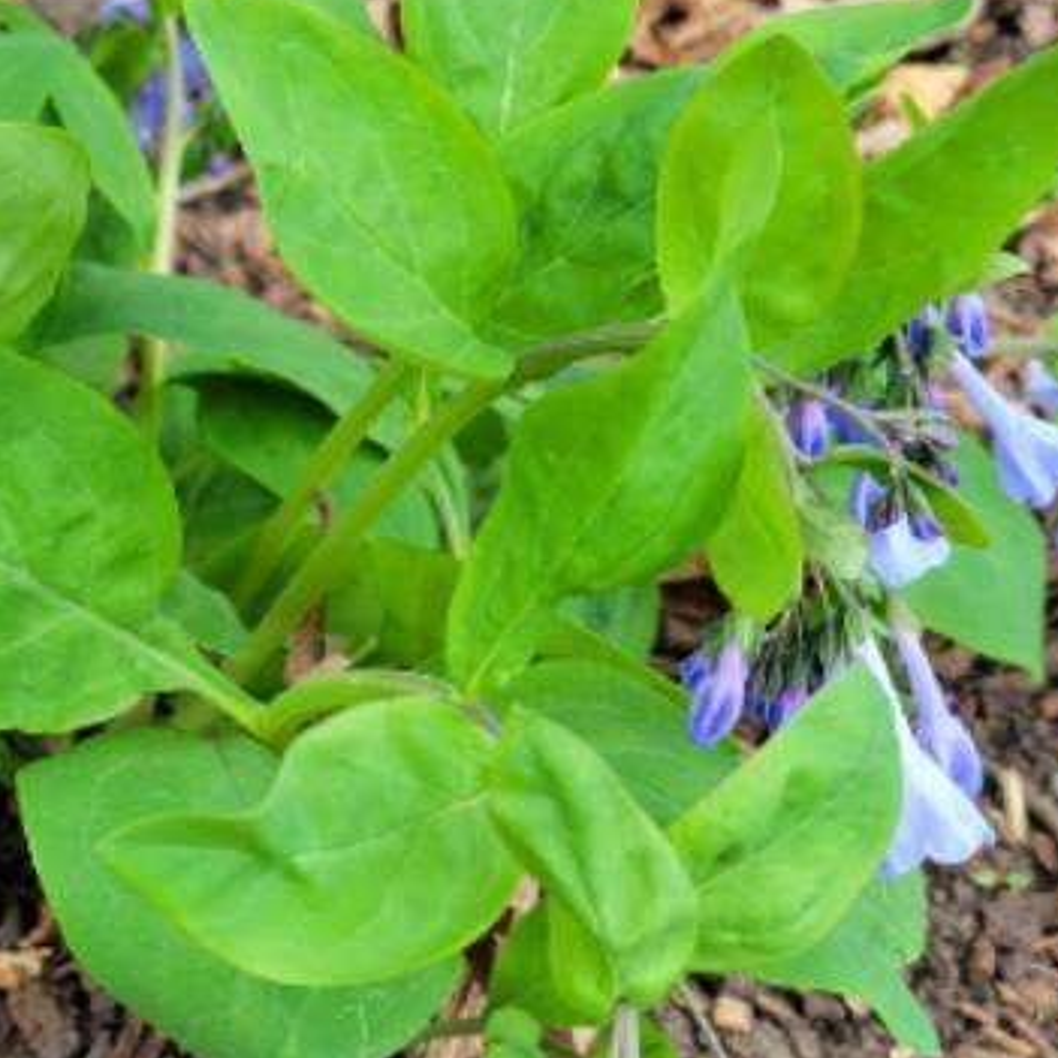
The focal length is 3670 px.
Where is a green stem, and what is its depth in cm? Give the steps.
Position in the image: (164, 221)
Edges: (149, 438), (176, 19)
Span in pixels = sqrt((176 - 149)**2 + (438 - 19)**2) = 420 px
Real span ~ 5.7 cm
Distance = focal length * real span / span in pixels = 3670 * 5.7 / 420 = 49.8 cm
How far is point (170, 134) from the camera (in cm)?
52.8
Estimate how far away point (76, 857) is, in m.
0.403
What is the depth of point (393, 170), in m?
0.387
